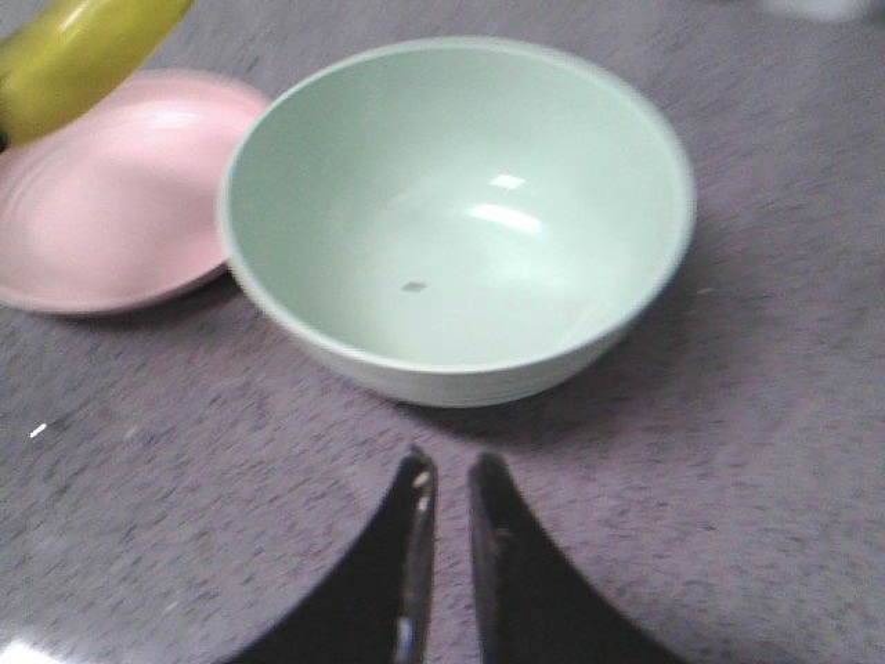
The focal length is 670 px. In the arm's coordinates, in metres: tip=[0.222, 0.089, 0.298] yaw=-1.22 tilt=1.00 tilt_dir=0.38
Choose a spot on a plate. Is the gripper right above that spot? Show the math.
Plate: at (108, 231)
Going straight down, the gripper lands at: (451, 501)
Gap right in the image ≈ -0.202 m
Gap up in the image ≈ 0.239 m
Image right, in the arm's axes = (cos(yaw), sin(yaw)) = (cos(-1.22), sin(-1.22)) = (0.344, -0.939)
Image up, in the arm's axes = (-sin(yaw), cos(yaw)) = (0.939, 0.344)
Move = gap right × image right + gap up × image up = -0.202 × (0.344, -0.939) + 0.239 × (0.939, 0.344) = (0.155, 0.272) m
Goal = tip + move = (0.222, 0.089) + (0.155, 0.272) = (0.377, 0.361) m
Length of the move = √(0.155² + 0.272²) = 0.313 m
Lined up (within 0.02 m)? 0.313 ≥ 0.02, so no
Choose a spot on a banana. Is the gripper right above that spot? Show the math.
Banana: at (80, 47)
Going straight down, the gripper lands at: (451, 501)
Gap right in the image ≈ -0.141 m
Gap up in the image ≈ 0.204 m
Image right, in the arm's axes = (cos(yaw), sin(yaw)) = (cos(-1.22), sin(-1.22)) = (0.344, -0.939)
Image up, in the arm's axes = (-sin(yaw), cos(yaw)) = (0.939, 0.344)
Move = gap right × image right + gap up × image up = -0.141 × (0.344, -0.939) + 0.204 × (0.939, 0.344) = (0.143, 0.203) m
Goal = tip + move = (0.222, 0.089) + (0.143, 0.203) = (0.365, 0.292) m
Length of the move = √(0.143² + 0.203²) = 0.248 m
Lined up (within 0.02 m)? 0.248 ≥ 0.02, so no
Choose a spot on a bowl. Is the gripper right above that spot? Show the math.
Bowl: at (459, 213)
Going straight down, the gripper lands at: (451, 501)
Gap right in the image ≈ 0.002 m
Gap up in the image ≈ 0.229 m
Image right, in the arm's axes = (cos(yaw), sin(yaw)) = (cos(-1.22), sin(-1.22)) = (0.344, -0.939)
Image up, in the arm's axes = (-sin(yaw), cos(yaw)) = (0.939, 0.344)
Move = gap right × image right + gap up × image up = 0.002 × (0.344, -0.939) + 0.229 × (0.939, 0.344) = (0.216, 0.077) m
Goal = tip + move = (0.222, 0.089) + (0.216, 0.077) = (0.438, 0.166) m
Length of the move = √(0.216² + 0.077²) = 0.229 m
Lined up (within 0.02 m)? 0.229 ≥ 0.02, so no
